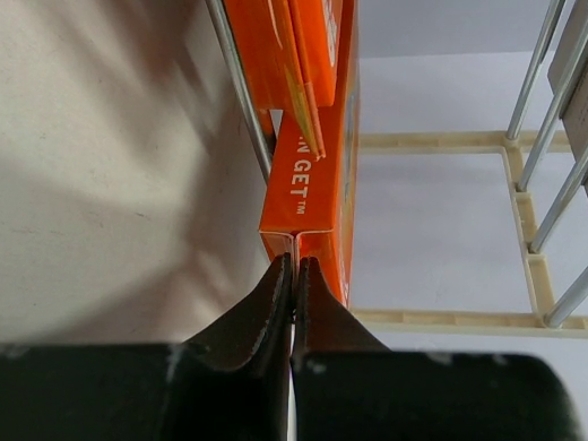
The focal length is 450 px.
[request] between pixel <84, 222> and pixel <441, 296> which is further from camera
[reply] pixel <441, 296>
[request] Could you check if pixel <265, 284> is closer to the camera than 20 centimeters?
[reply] Yes
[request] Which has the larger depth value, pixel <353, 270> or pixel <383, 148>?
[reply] pixel <353, 270>
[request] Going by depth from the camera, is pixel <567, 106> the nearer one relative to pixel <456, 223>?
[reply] Yes
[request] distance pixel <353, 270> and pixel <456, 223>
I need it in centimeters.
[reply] 13.6
